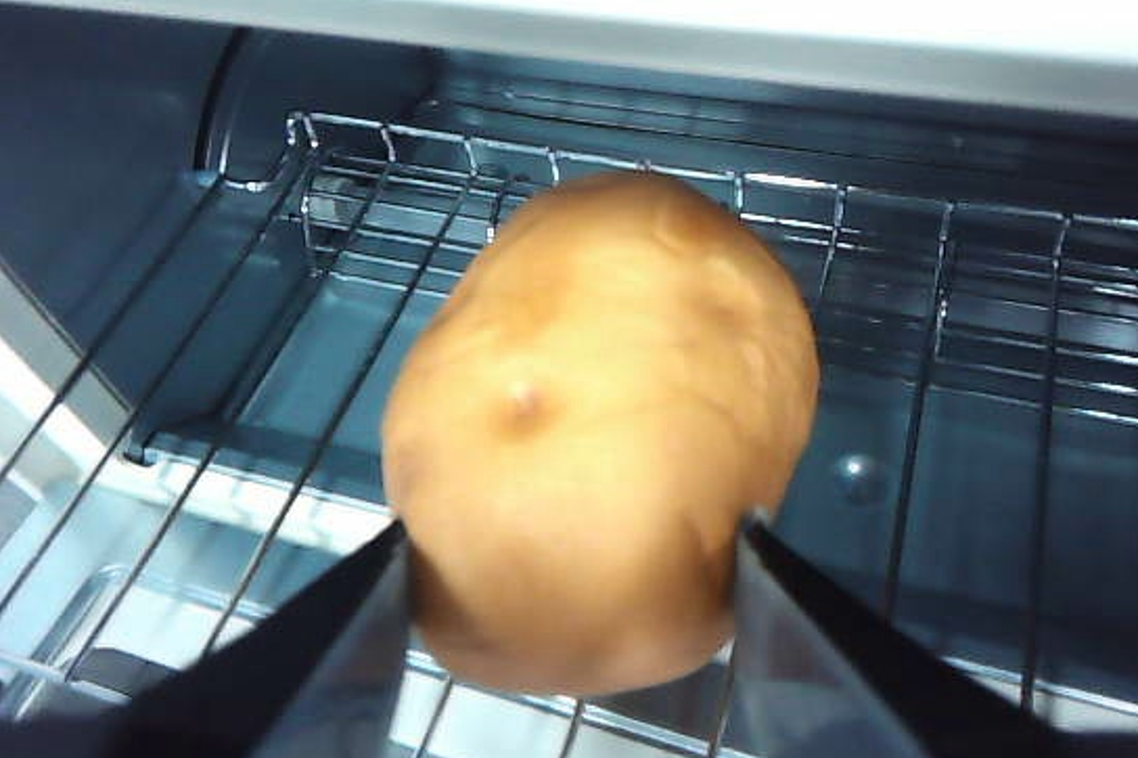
Prompt: Hey, how wide's the potato?
A) 4.0in
B) 7.2in
C) 2.2in
Response: C

Prompt: How far away from the viewer does the potato sit?
A) 1.3in
B) 2.5in
C) 4.6in
D) 0.7in
Response: C

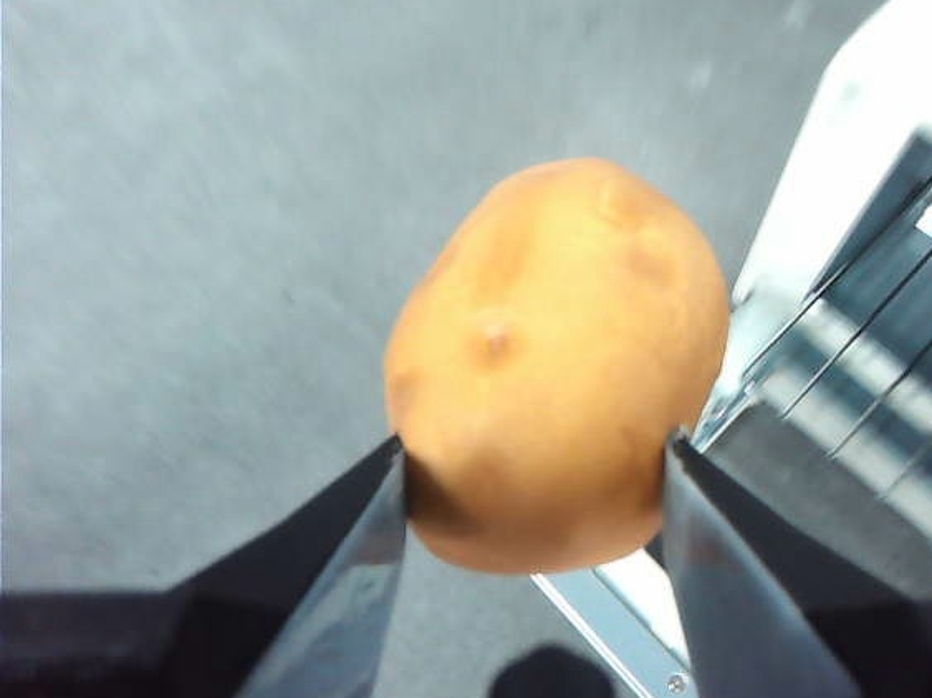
Prompt: How far away from the viewer does the potato sit?
A) 9.1in
B) 4.6in
C) 12.8in
D) 6.5in
Response: B

